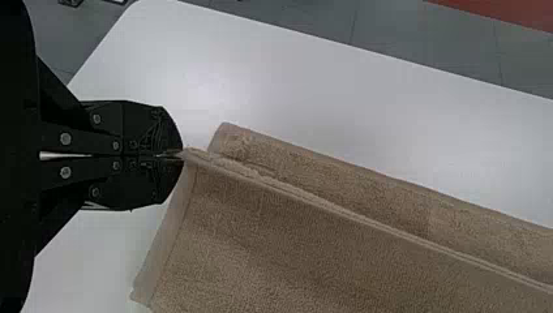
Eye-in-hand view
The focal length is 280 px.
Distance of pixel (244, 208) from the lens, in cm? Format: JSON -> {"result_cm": 25.1}
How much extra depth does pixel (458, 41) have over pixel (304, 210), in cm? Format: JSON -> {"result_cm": 136.6}
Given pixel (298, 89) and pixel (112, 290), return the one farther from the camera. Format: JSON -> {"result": "pixel (298, 89)"}
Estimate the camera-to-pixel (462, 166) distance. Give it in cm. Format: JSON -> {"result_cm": 29.4}
